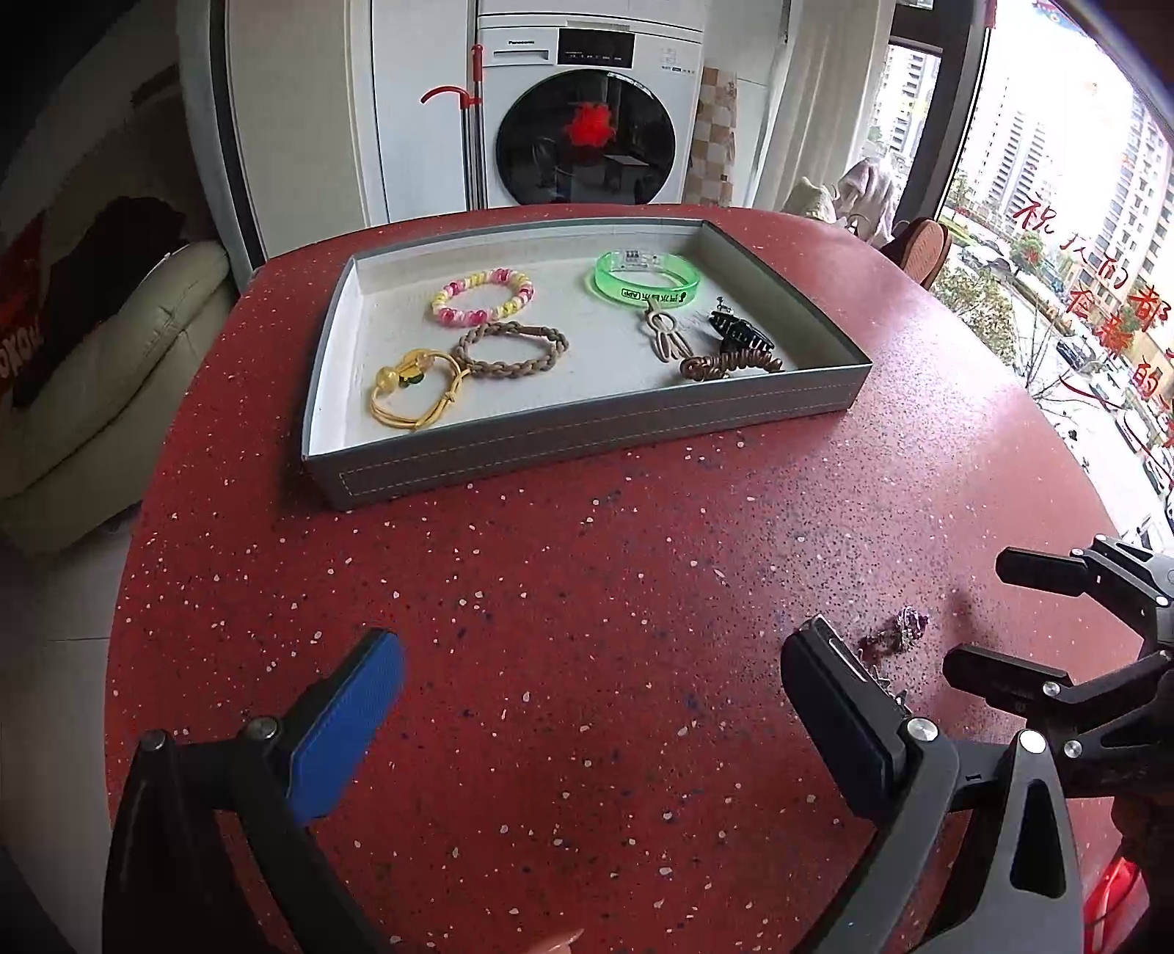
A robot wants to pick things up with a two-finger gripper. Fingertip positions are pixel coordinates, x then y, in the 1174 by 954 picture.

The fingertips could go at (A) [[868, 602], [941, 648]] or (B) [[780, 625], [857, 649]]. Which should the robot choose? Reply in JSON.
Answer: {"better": "A", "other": "misses"}

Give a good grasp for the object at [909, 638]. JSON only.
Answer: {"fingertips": [[875, 619], [935, 637]]}

